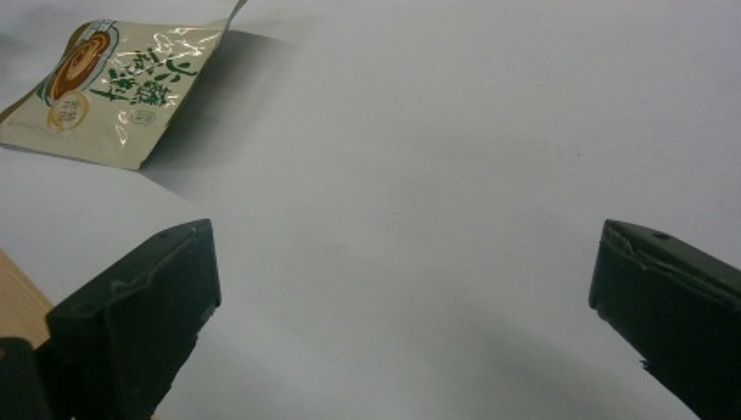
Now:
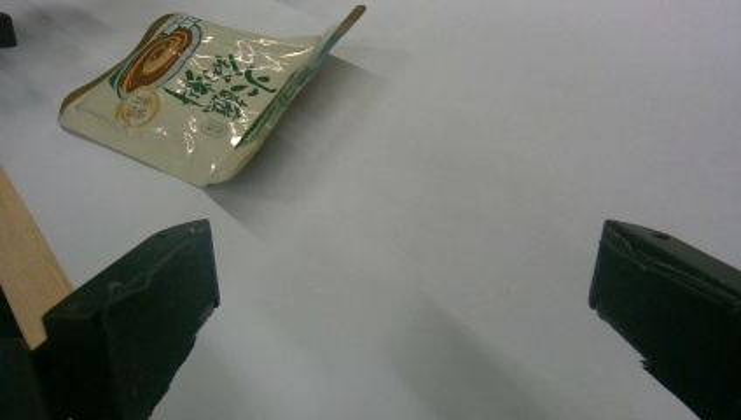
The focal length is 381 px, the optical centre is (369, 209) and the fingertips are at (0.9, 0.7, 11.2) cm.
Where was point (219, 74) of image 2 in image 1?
[141, 68]
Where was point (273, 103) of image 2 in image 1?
[194, 85]
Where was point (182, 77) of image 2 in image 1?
[106, 76]
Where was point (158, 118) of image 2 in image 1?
[88, 117]
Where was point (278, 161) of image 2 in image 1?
[204, 133]
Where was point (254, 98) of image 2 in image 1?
[177, 84]
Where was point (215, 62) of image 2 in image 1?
[136, 57]
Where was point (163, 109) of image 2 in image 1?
[92, 108]
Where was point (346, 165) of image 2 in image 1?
[267, 125]
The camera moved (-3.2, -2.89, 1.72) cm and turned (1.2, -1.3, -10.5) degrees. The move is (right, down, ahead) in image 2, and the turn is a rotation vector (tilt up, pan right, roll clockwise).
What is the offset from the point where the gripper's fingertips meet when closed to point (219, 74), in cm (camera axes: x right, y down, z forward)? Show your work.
In image 1: (141, 68)
Lens distortion: small
With the camera's turn undone = (141, 68) rotated by (-1.2, 1.3, 10.5) degrees = (182, 41)
Parallax in x = 182 - 219 = -37 px
Pixels from centre = 182 - 369 = -187 px
Depth = (focal length * move right - pixels from centre * move ahead) / parallax = (381 * (-3.2) - (-187) * 1.72) / (-37) = (-1219.2 - (-321.64)) / (-37) = -897.56 / (-37) = 24.3 cm
Right of the camera ≈ -9.7 cm
Down from the camera ≈ -8.7 cm
From the fingertips = (right, down, depth) - fingertips = (-9.7, -8.7, 24.3) - (0.9, 0.7, 11.2) = (-10.6, -9.4, 13.1) cm
Would the fingertips close on that exact spot? no
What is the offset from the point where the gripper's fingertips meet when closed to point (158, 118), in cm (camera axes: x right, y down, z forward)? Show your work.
In image 1: (88, 117)
Lens distortion: small
With the camera's turn undone = (88, 117) rotated by (-1.2, 1.3, 10.5) degrees = (123, 79)
Parallax in y = 79 - 118 = -39 px
Pixels from centre = 79 - 209 = -130 px
Depth = (focal length * move down - pixels from centre * move ahead) / parallax = (381 * (-2.89) - (-130) * 1.72) / (-39) = (-1101.09 - (-223.6)) / (-39) = -877.49 / (-39) = 22.5 cm
Right of the camera = (x - centre x) * depth / focal length = (158 - 369) * 22.5 / 381 = -12.5 cm
Down from the camera = (y - centre y) * depth / focal length = (118 - 209) * 22.5 / 381 = -5.4 cm
From the fingertips = (right, down, depth) - fingertips = (-12.5, -5.4, 22.5) - (0.9, 0.7, 11.2) = (-13.4, -6.1, 11.3) cm
Would the fingertips close on that exact spot? no
